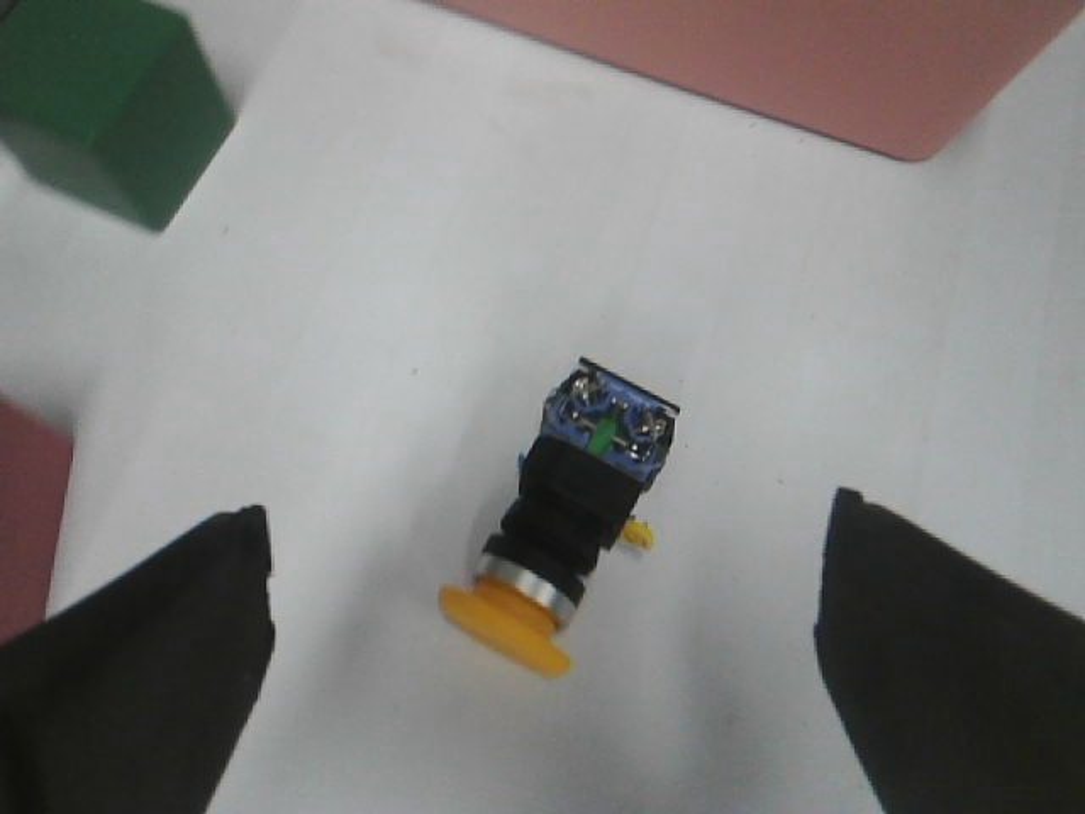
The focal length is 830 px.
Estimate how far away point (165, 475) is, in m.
0.252
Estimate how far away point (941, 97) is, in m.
0.263
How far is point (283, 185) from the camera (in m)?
0.290
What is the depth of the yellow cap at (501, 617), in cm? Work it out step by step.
Real span ≈ 3.6 cm
Endpoints: (452, 585), (570, 662)
Apparent span = √((570 - 452)² + (662 - 585)²) = 141 px
Depth = focal length · real span / apparent span = 830 · 3.6 / 141 = 21.2 cm
